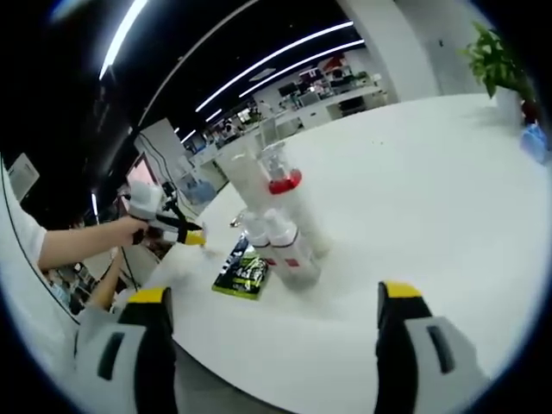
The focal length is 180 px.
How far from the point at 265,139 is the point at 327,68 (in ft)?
13.430

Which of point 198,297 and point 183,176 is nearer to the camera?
point 198,297

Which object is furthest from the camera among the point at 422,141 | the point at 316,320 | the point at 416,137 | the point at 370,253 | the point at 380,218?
the point at 416,137

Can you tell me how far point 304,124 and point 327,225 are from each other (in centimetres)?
223.8

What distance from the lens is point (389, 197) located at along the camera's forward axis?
0.890ft

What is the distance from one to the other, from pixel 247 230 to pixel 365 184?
26.5 cm

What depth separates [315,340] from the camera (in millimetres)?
154

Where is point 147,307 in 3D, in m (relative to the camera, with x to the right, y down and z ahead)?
(-0.067, 0.054, 0.067)

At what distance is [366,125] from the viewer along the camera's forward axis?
2.081 ft

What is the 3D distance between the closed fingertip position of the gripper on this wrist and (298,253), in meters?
0.071

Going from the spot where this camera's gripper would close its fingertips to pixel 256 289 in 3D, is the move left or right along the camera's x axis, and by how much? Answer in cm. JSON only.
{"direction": "left", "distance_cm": 3.9}

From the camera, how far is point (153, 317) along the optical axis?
0.201 ft

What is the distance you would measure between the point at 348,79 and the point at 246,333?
170.04 inches

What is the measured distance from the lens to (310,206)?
22.2 centimetres

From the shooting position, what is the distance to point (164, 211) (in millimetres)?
374

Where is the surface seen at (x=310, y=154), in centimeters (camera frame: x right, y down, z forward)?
(13.5, -18.9, 64.0)

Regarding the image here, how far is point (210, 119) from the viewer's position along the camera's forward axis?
4682 mm

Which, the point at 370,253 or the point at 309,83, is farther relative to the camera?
the point at 309,83

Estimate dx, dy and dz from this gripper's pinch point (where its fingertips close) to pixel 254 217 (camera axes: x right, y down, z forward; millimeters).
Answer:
(-34, -42, 72)

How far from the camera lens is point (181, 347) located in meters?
0.206

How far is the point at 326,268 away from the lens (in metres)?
0.232

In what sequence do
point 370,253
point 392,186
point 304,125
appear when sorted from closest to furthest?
point 370,253 < point 392,186 < point 304,125

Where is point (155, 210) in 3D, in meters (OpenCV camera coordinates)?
(-0.241, 0.008, 0.311)

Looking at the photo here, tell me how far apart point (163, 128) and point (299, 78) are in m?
3.931

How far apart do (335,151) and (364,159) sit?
15.4 centimetres

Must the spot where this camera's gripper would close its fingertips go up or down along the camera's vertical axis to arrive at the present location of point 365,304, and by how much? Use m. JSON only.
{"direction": "down", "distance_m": 0.053}
